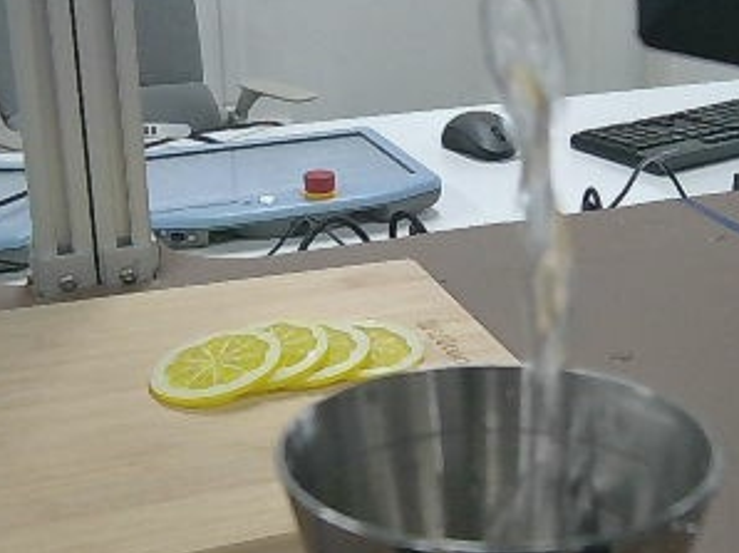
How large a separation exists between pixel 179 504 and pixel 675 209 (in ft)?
1.54

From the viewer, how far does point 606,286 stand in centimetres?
65.4

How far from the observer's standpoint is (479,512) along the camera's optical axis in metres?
0.16

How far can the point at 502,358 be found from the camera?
1.751 ft

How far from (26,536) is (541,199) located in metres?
0.29

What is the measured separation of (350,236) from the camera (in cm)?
102.4

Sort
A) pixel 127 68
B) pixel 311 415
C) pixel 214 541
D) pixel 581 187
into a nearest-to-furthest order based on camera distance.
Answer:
pixel 311 415 < pixel 214 541 < pixel 127 68 < pixel 581 187

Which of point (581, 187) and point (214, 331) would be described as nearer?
point (214, 331)

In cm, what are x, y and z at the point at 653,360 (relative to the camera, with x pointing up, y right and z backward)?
(-4.2, 14.0, -56.5)

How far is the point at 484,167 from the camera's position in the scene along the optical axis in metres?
1.23

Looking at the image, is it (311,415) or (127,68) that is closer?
(311,415)

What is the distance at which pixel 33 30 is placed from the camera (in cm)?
58.4

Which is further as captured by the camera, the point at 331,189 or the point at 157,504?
the point at 331,189

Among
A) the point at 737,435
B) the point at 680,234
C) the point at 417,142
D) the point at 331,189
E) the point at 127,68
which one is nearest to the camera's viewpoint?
the point at 737,435

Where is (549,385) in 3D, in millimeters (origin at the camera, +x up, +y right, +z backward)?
(-15, 24, -156)

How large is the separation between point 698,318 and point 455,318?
13.8cm

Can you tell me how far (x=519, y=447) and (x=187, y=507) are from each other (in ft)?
0.93

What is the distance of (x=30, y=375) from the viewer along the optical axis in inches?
20.47

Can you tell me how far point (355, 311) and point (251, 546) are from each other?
0.20m

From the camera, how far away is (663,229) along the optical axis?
29.21 inches

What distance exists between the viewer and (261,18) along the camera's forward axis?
2.60 m

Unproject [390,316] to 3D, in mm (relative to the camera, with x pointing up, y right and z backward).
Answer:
(-20, 11, -577)

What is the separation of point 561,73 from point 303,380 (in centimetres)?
35.5
